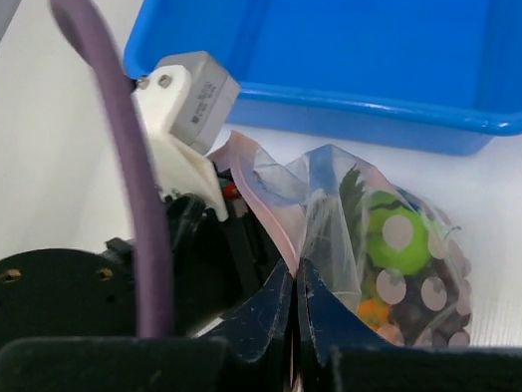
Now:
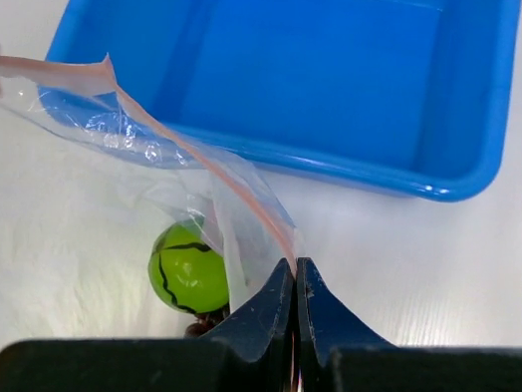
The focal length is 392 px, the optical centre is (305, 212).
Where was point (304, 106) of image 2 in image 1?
[359, 75]
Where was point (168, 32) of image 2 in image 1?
[231, 19]
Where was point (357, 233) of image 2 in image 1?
[415, 191]
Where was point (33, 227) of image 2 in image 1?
[116, 198]
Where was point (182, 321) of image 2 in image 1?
hidden
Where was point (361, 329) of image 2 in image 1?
on the gripper
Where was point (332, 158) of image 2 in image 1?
[388, 99]
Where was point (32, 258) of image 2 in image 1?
[115, 225]
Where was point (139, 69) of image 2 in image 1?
[207, 50]
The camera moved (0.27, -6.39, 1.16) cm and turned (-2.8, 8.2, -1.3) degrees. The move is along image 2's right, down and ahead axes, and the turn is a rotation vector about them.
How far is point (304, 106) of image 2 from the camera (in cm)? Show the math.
In image 1: (359, 75)
Lens distortion: small
Without the rotation = (359, 75) rotated by (2.8, -8.2, 1.3) degrees = (306, 55)
Shift in y = 55 - 106 = -51 px
Pixels from centre = 55 - 212 = -157 px
Depth = (focal length × move down - pixels from centre × move ahead) / shift = (392 × (-6.39) - (-157) × 1.16) / (-51) = (-2504.88 - (-182.12)) / (-51) = -2322.76 / (-51) = 45.5 cm
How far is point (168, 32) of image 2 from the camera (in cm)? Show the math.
In image 1: (231, 19)
Lens distortion: small
Without the rotation = (231, 19) rotated by (2.8, -8.2, 1.3) degrees = (173, -16)
Shift in y = -16 - 32 = -48 px
Pixels from centre = -16 - 212 = -228 px
Depth = (focal length × move down - pixels from centre × move ahead) / shift = (392 × (-6.39) - (-228) × 1.16) / (-48) = (-2504.88 - (-264.48)) / (-48) = -2240.4 / (-48) = 46.7 cm
